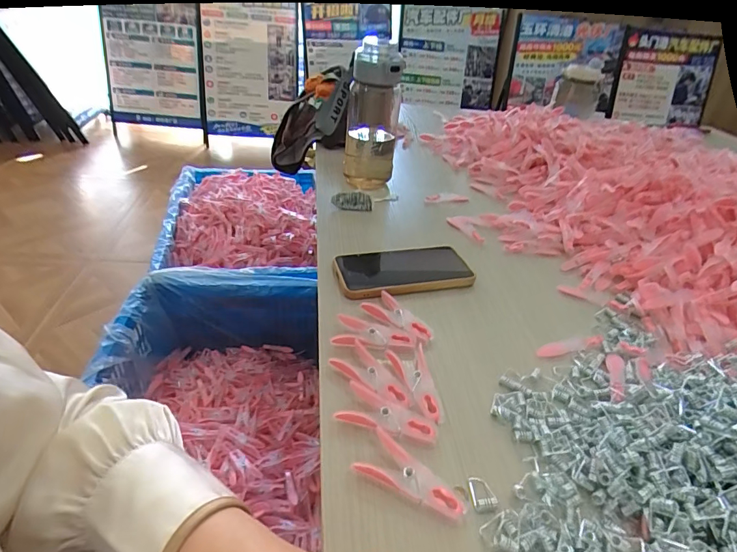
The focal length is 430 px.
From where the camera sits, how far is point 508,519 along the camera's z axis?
283 millimetres

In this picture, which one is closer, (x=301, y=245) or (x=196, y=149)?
(x=301, y=245)

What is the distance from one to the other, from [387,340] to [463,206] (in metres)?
0.359

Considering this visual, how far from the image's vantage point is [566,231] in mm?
605

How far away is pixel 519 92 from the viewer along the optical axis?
7.532ft

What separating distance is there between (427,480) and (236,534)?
133mm

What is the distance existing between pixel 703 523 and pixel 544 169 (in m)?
0.612

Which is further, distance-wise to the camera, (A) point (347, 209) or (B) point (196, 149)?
(B) point (196, 149)

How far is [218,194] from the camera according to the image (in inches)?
51.36

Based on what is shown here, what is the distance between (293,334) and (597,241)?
0.741 m

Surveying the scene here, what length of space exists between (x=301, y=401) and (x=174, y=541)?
2.491 feet

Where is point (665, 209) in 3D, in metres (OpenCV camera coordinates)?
(0.406, -0.090, 0.594)

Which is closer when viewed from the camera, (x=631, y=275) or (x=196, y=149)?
(x=631, y=275)

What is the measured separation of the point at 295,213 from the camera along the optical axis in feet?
4.154

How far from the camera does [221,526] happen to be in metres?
0.221

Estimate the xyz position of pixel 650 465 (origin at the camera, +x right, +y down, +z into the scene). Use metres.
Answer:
(0.198, 0.133, 0.305)

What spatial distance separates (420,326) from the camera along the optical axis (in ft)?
1.390

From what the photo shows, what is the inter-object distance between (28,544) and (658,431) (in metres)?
0.419

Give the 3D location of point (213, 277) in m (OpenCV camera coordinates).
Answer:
(-0.358, 0.004, 1.008)

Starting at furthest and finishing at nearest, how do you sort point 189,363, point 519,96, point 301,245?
1. point 519,96
2. point 301,245
3. point 189,363

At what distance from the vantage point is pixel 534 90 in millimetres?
2298

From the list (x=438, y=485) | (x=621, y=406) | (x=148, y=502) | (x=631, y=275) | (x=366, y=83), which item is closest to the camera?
(x=148, y=502)

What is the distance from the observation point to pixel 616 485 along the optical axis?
0.979 ft
